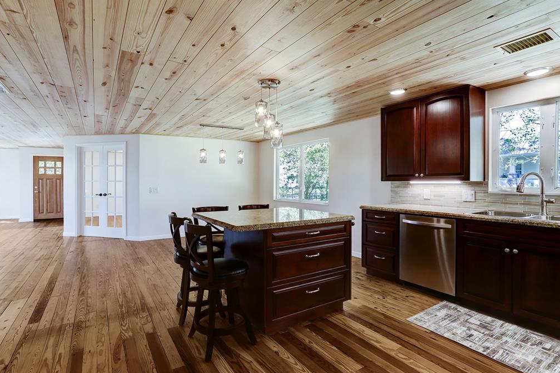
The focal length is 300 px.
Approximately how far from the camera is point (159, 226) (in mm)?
6183

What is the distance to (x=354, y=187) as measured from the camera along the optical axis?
4.73 m

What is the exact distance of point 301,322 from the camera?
2.52 m

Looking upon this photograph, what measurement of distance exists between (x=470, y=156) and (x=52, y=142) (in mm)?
8971

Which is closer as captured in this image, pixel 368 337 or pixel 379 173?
pixel 368 337

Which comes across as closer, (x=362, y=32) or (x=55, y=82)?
(x=362, y=32)

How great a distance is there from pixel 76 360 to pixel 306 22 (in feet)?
8.81

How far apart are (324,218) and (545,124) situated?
2358mm

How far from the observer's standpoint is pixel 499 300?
8.41ft

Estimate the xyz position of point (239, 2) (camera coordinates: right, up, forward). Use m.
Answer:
(-0.22, 1.01, 1.62)

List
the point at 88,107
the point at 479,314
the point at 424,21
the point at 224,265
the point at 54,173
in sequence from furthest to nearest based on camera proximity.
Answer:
the point at 54,173 > the point at 88,107 > the point at 479,314 > the point at 224,265 > the point at 424,21

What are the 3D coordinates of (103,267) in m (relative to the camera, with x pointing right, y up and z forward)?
(-2.48, -1.14, 4.15)

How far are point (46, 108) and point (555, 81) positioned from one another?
5.78 metres

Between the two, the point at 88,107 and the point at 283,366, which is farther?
the point at 88,107

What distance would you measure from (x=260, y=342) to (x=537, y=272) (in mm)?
2261

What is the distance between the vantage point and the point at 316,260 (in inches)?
100

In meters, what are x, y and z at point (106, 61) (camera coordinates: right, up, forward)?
(-1.40, 1.01, 2.38)

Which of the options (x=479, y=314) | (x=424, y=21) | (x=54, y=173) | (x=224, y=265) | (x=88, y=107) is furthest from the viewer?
(x=54, y=173)

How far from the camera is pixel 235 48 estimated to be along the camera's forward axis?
2.17 meters

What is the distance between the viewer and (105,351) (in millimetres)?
2107

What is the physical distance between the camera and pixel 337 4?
64.8 inches

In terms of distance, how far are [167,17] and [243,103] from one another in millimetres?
1934

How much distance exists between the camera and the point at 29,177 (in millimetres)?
8635
